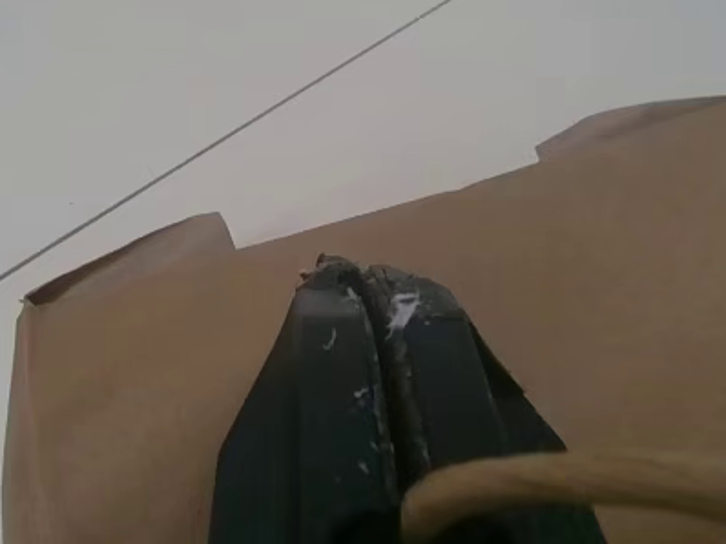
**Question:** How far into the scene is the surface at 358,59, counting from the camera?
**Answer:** Approximately 334 mm.

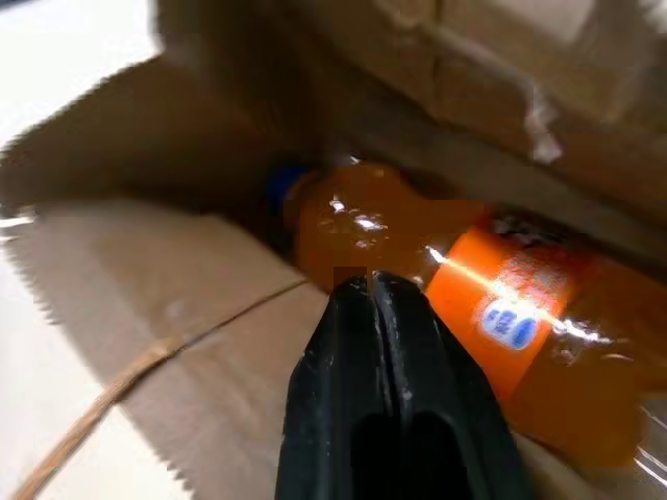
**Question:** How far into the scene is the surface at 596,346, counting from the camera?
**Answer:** Approximately 101 mm.

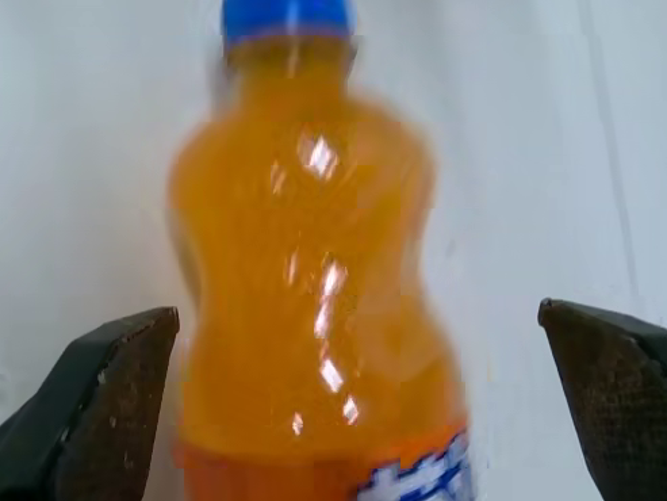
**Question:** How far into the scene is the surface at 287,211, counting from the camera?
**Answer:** Approximately 104 mm.

